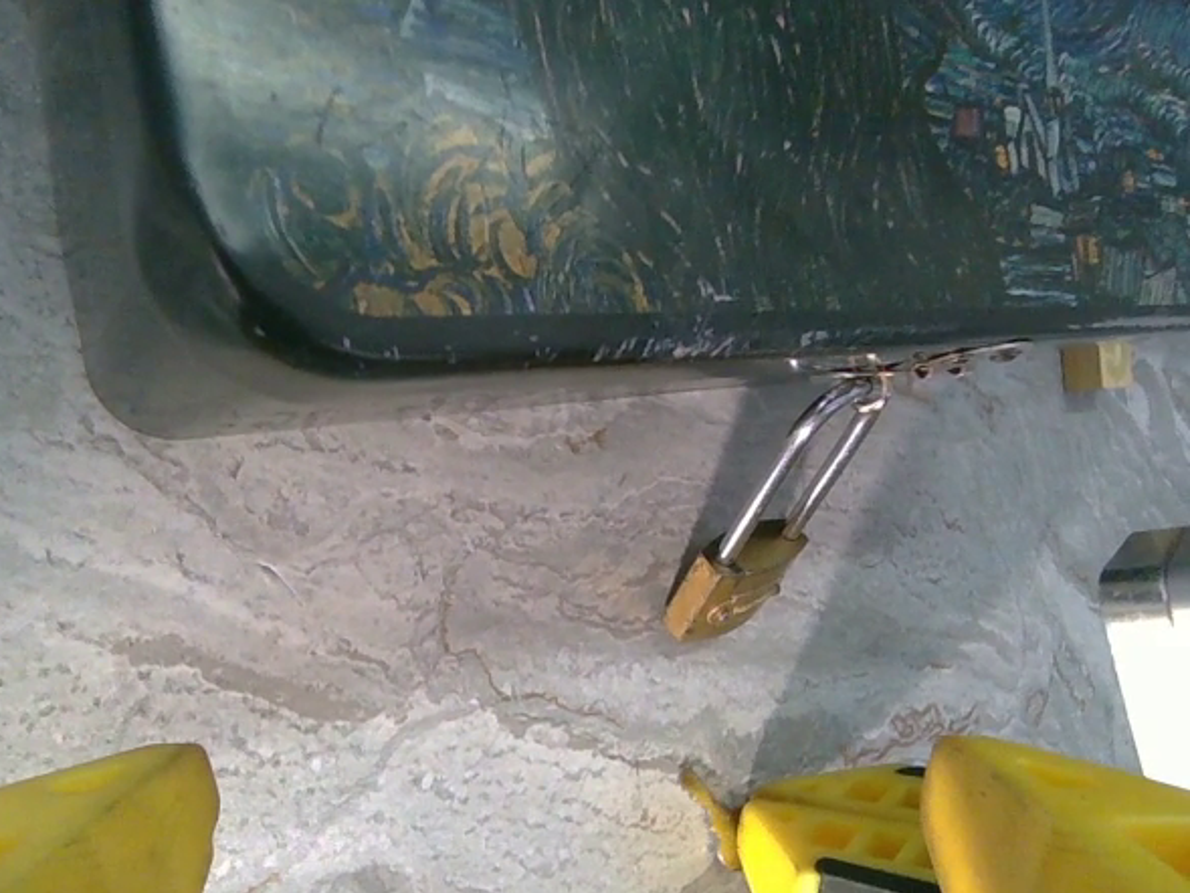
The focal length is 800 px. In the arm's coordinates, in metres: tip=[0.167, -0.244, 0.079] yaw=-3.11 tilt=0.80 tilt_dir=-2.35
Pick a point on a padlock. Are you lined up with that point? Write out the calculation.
Padlock: pixel (734, 576)
Going straight down, the gripper lands at: (350, 697)
Gap right in the picture ≈ 0.075 m
Gap up in the picture ≈ 0.022 m
Picture right, in the arm's axes = (cos(yaw), sin(yaw)) = (cos(-3.11), sin(-3.11)) = (-1.000, -0.032)
Picture up, in the arm's axes = (-sin(yaw), cos(yaw)) = (0.032, -1.000)
Move = gap right · picture right + gap up · picture up = 0.075 · (-1.000, -0.032) + 0.022 · (0.032, -1.000) = (-0.074, -0.024) m
Target = tip + move = (0.167, -0.244) + (-0.074, -0.024) = (0.093, -0.268) m
Distance to move = √((-0.074)² + (-0.024)²) = 0.078 m
Lined up (within 0.02 m)? 0.078 ≥ 0.02, so no
